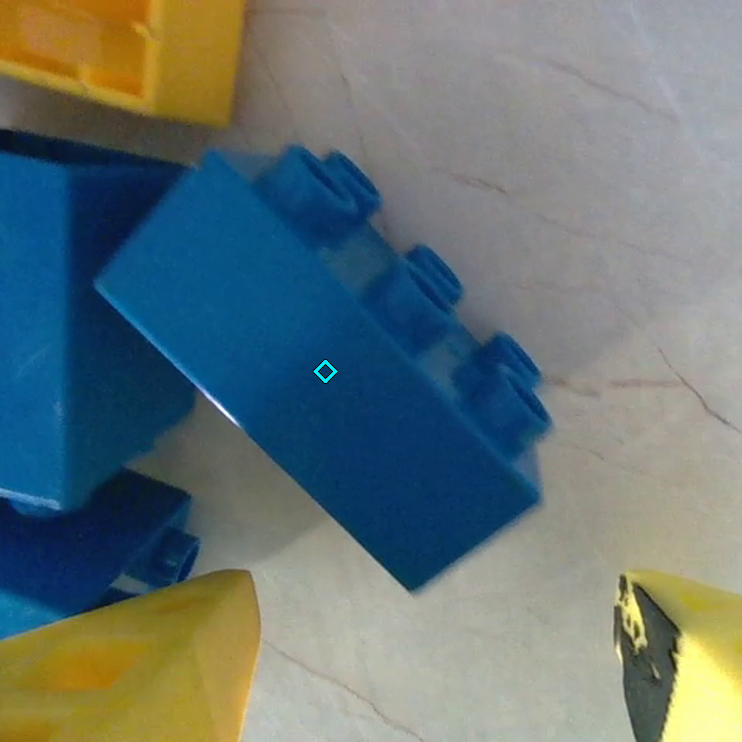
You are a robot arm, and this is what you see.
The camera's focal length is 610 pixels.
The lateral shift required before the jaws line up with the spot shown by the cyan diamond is 1.2 cm to the left.
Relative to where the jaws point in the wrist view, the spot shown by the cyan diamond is 4.5 cm up.
